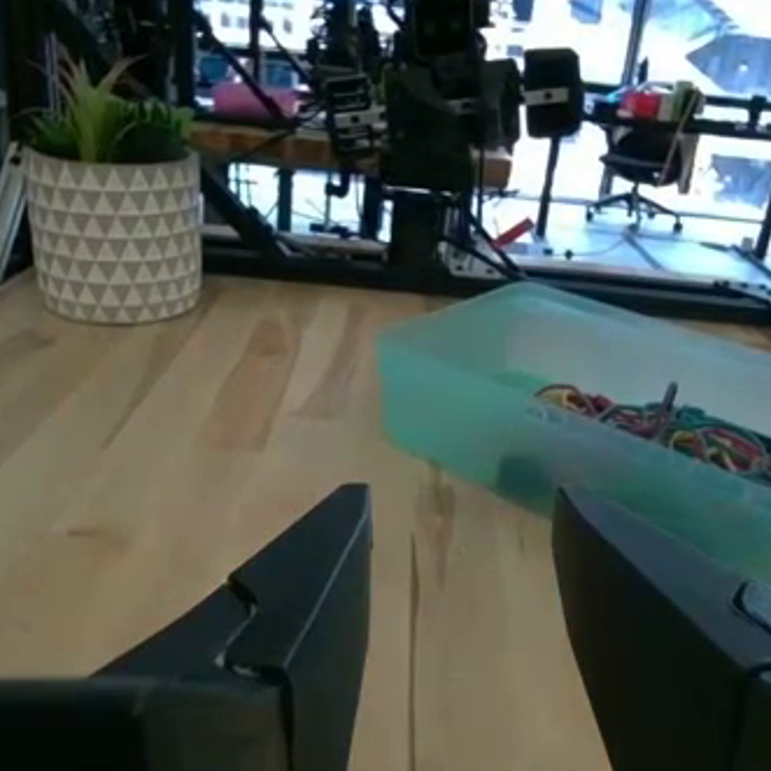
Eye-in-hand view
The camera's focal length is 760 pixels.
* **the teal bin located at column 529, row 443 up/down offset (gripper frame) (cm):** 10.5 down
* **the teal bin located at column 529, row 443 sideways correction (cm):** 5.2 to the right
